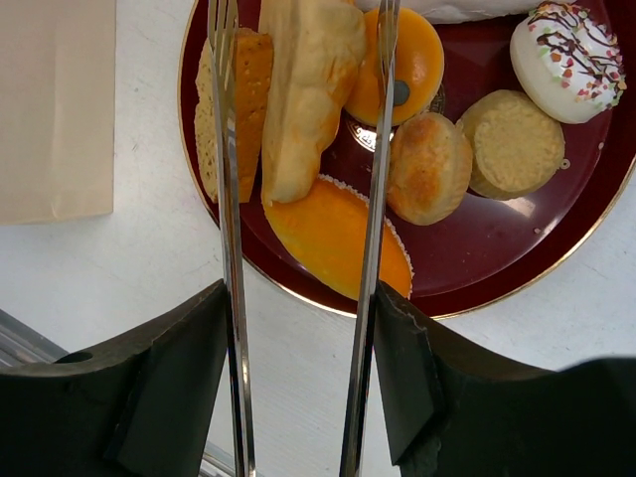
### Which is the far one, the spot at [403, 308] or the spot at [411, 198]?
The spot at [411, 198] is farther.

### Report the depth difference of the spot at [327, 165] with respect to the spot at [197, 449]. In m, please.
It's 0.180 m farther away.

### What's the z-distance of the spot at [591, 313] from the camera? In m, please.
The depth is 0.273 m.

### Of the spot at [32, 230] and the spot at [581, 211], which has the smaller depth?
The spot at [581, 211] is in front.

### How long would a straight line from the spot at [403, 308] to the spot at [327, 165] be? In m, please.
The distance is about 0.192 m.

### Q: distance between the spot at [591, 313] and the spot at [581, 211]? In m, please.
Best guess: 0.077 m.

